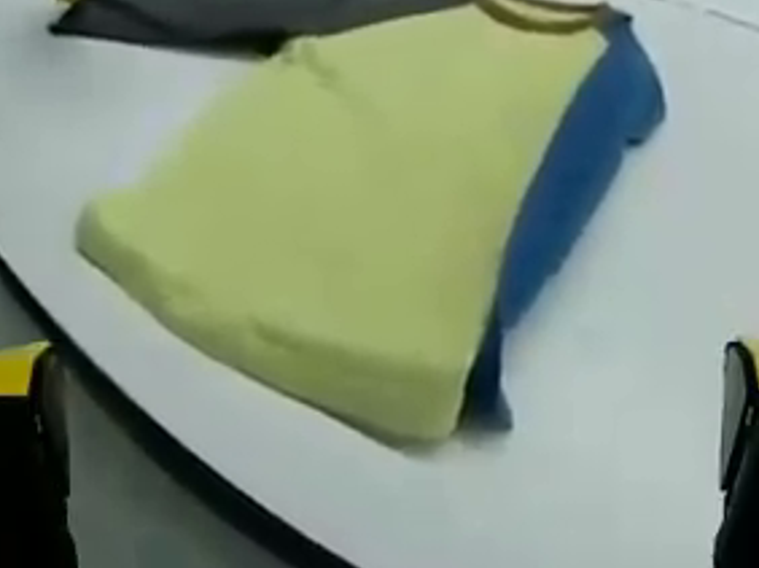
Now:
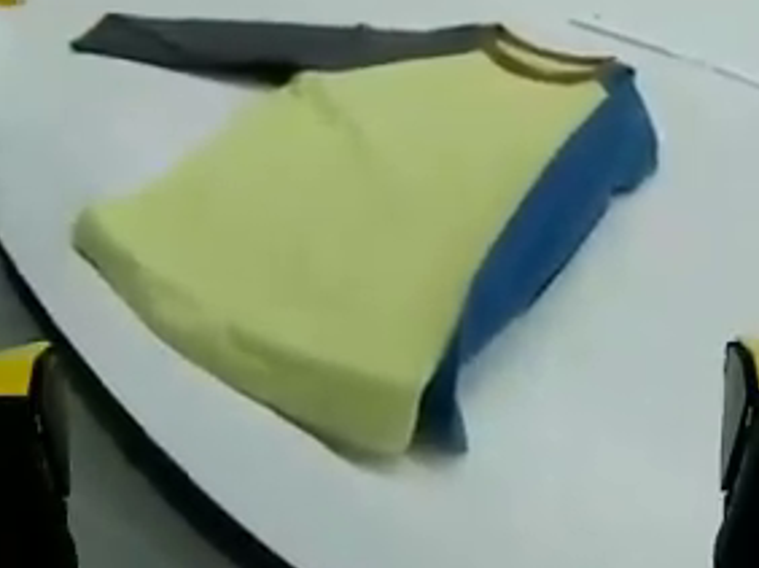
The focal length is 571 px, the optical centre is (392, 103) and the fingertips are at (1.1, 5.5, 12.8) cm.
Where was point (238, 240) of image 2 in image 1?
[248, 225]
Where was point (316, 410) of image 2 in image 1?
[352, 401]
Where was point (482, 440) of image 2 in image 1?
[526, 413]
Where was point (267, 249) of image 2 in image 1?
[280, 231]
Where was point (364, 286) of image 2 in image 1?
[386, 263]
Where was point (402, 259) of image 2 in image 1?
[421, 231]
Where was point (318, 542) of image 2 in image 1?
[364, 532]
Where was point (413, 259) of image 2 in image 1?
[433, 230]
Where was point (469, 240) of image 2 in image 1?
[491, 204]
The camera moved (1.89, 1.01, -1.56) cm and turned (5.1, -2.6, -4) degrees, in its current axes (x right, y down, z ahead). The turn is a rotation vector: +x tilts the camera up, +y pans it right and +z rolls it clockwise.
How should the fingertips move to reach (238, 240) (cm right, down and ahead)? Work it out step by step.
Match in image 1: (248, 225)
Lens distortion: too large to triangulate
Depth by eye ≈ 33.8 cm
Right of the camera ≈ -9.6 cm
Down from the camera ≈ 8.5 cm
Offset = (right, down, depth) - fingertips = (-9.6, 8.5, 33.8) - (1.1, 5.5, 12.8) = (-10.7, 3.0, 21.0) cm
Between the fingers? no
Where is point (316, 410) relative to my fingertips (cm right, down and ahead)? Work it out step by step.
Match in image 1: (352, 401)
Lens distortion: too large to triangulate
Depth by eye ≈ 23.9 cm
Right of the camera ≈ -3.6 cm
Down from the camera ≈ 14.4 cm
Offset = (right, down, depth) - fingertips = (-3.6, 14.4, 23.9) - (1.1, 5.5, 12.8) = (-4.7, 8.9, 11.1) cm
Between the fingers? no
